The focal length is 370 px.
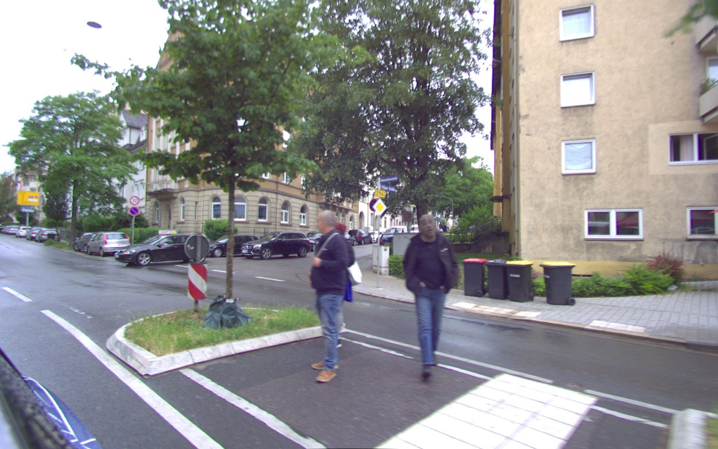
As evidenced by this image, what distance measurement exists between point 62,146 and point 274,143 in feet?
107

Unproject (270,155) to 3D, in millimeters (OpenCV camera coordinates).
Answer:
(-1191, -943, 5341)

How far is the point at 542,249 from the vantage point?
15.4m

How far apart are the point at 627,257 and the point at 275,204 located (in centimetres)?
2544

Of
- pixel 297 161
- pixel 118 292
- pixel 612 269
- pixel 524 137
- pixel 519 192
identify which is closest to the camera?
pixel 297 161

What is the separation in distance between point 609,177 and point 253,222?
24.6m

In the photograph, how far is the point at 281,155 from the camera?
5291 millimetres

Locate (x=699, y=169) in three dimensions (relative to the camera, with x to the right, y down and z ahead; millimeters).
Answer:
(12749, -1929, 13743)

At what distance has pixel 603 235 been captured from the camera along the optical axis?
16622 mm

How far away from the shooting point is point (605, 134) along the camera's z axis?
14.9 meters

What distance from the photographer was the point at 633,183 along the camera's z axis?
569 inches

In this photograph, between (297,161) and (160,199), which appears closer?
(297,161)

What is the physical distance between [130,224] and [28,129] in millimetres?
10127

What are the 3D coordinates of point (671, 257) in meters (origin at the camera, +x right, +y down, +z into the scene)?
(10.30, 1.08, 12.08)

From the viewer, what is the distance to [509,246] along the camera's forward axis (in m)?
22.3

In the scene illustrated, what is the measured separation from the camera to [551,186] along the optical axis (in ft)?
50.5

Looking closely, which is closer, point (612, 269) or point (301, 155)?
point (301, 155)

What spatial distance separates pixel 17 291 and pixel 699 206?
21772 millimetres

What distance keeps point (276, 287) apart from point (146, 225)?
30.1 metres

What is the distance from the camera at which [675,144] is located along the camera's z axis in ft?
48.1

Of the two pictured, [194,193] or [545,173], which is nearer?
[545,173]

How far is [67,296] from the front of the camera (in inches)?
345

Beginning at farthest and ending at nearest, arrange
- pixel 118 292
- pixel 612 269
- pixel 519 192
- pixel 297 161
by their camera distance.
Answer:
1. pixel 519 192
2. pixel 612 269
3. pixel 118 292
4. pixel 297 161
